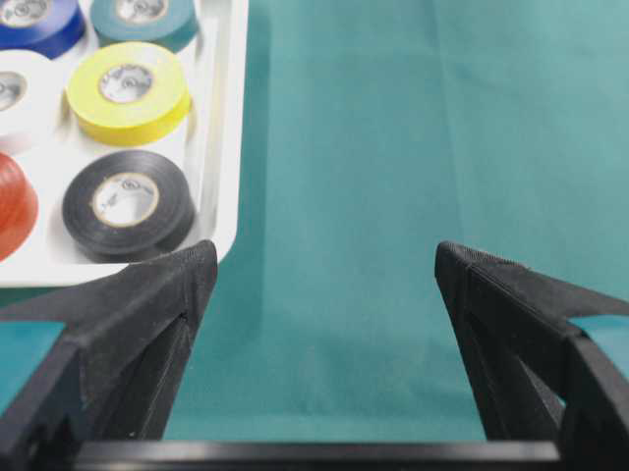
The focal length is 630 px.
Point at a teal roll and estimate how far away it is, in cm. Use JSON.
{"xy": [167, 24], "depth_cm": 43.1}
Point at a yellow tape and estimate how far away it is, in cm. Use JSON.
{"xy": [128, 92], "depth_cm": 40.2}
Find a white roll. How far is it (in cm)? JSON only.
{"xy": [31, 83], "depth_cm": 39.7}
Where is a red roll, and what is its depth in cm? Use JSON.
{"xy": [18, 198], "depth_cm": 35.5}
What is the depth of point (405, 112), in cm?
41.5
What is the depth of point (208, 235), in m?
0.346
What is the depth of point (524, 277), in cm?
12.3
